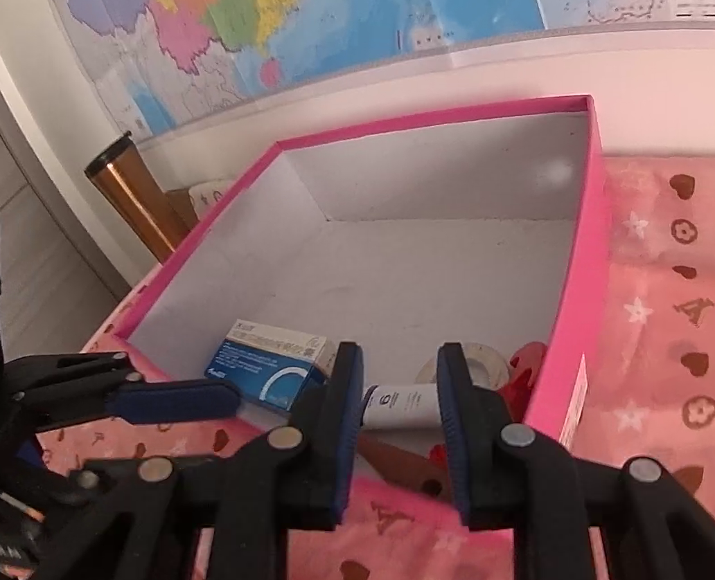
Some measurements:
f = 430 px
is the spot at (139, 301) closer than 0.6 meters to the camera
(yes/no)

Yes.

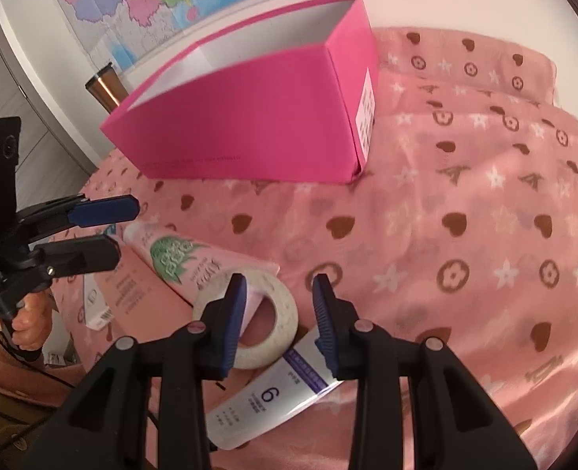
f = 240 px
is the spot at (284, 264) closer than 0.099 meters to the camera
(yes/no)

No.

